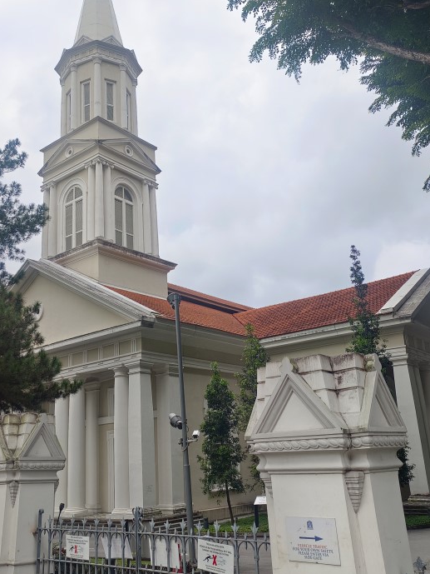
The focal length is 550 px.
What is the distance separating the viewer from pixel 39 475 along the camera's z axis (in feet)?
21.6

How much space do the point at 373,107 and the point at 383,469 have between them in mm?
11047

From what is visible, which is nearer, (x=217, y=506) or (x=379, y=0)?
(x=379, y=0)

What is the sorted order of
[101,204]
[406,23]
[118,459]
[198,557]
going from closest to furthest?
1. [198,557]
2. [406,23]
3. [118,459]
4. [101,204]

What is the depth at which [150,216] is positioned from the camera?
80.7ft

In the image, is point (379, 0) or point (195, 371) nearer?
point (379, 0)

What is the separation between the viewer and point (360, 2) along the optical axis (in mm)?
10937

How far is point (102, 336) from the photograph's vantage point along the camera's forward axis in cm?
1895

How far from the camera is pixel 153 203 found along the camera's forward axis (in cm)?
2487

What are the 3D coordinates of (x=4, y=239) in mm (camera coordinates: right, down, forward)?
(-5792, -1302, 14910)

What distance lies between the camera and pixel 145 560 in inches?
229

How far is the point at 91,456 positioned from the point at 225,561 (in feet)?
54.3

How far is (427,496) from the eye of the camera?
17842mm

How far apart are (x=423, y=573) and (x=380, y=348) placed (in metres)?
15.7

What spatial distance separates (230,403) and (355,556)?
15018 mm

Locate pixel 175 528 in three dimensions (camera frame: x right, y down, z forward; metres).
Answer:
(-0.42, 2.56, 5.92)

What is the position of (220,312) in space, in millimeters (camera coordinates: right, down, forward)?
(247, 1224, 26495)

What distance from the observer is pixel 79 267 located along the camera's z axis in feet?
72.8

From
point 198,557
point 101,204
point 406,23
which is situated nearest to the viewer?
point 198,557

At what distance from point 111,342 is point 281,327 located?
23.0 ft

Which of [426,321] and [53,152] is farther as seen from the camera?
[53,152]

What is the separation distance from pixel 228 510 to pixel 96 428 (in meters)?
5.57

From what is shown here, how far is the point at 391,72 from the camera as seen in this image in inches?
452
